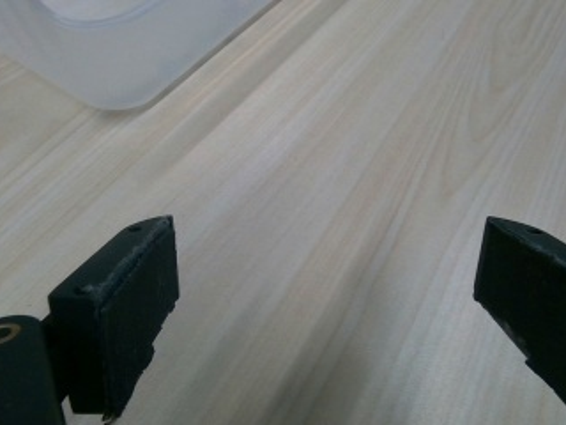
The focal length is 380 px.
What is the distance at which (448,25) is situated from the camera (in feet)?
0.773

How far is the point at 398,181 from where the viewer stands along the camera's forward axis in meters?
0.174

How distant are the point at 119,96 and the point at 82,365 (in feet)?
0.408

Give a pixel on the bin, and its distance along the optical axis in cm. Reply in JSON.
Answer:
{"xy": [108, 61], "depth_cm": 13.9}

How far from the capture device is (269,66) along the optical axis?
0.201 metres

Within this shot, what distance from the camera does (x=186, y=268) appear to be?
14.4cm

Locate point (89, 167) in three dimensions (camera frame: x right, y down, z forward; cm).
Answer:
(-8.0, -1.9, 16.0)

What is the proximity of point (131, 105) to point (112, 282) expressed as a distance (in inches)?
4.78

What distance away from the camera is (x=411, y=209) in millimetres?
167

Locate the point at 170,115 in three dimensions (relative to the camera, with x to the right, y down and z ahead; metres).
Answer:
(-0.052, -0.045, 0.178)

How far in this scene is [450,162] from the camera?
182 mm

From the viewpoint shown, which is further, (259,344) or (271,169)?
(271,169)

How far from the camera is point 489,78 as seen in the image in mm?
215

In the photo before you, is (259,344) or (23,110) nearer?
(259,344)

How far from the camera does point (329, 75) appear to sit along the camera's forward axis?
0.203 metres

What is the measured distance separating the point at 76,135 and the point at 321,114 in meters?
0.111

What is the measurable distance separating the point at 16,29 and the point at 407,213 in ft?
0.561

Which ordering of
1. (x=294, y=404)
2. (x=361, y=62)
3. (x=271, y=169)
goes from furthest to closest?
(x=361, y=62)
(x=271, y=169)
(x=294, y=404)
